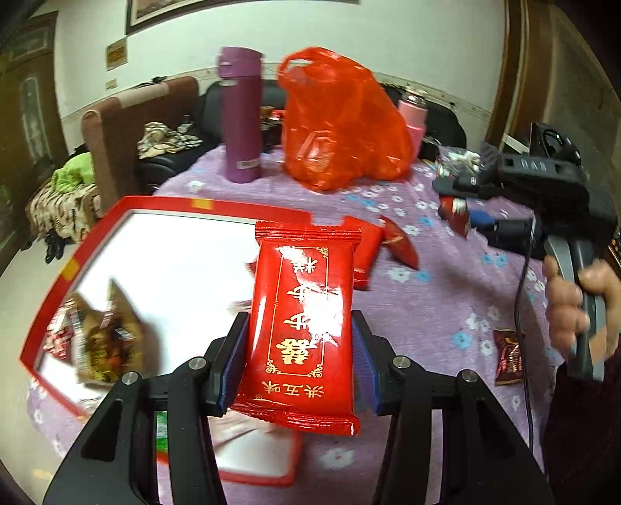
I want to know how far the red plastic bag at (337, 120) is from the camera. (Unit: inches) Leave out the unit.

12.7

Depth comparison between the flowered cloth at (446, 303) and the long red snack packet at (303, 326): which is farther?

flowered cloth

depth of the purple flask at (241, 116)
(Unit: inches) Leave out the unit.

11.9

Estimate how far the purple flask at (241, 116) lies from the long red snack packet at (303, 326) in the physical scene. (Unit: inches) Leave out the unit.

12.5

I need to know: is the pink bottle at (415, 116) over 8 in from the camera? (yes/no)

yes

How far is the spot at (191, 142) from where the picture was taken, in inches? Leave out the unit.

47.1

What is the distance between the camera and the red-rimmed white box at (97, 229), in inches? Leave out the unit.

8.5

